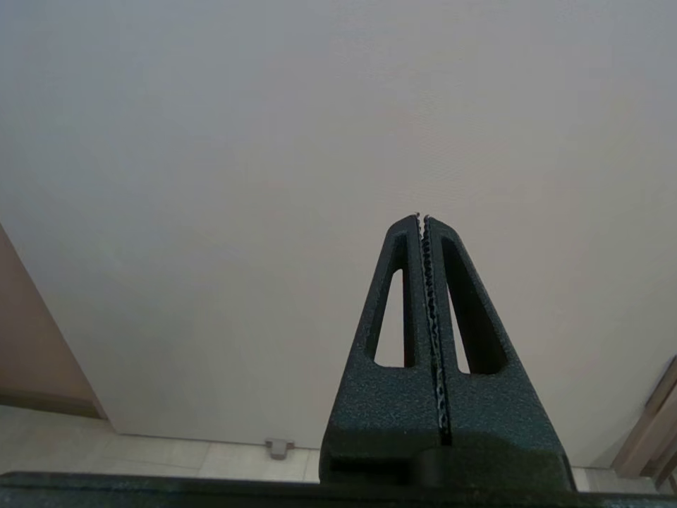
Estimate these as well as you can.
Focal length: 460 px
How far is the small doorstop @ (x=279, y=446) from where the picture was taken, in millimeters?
Approximately 829 mm.
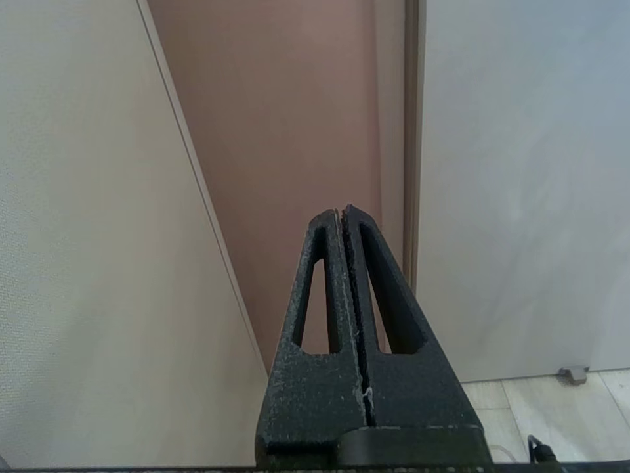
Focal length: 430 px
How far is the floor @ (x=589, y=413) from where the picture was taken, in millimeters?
Approximately 761 mm.
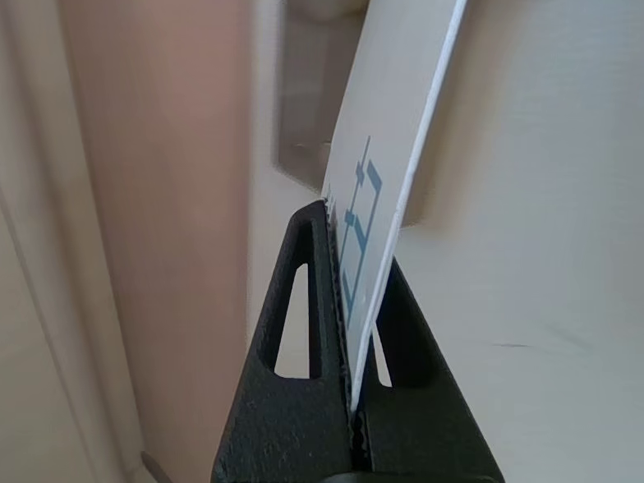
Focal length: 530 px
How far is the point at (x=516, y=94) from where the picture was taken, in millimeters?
Approximately 190 mm.
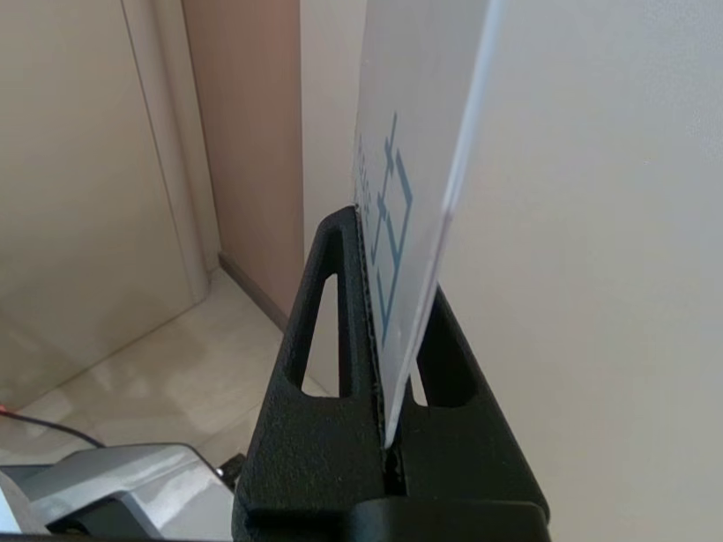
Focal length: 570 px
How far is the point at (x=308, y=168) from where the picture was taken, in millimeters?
Approximately 694 mm.
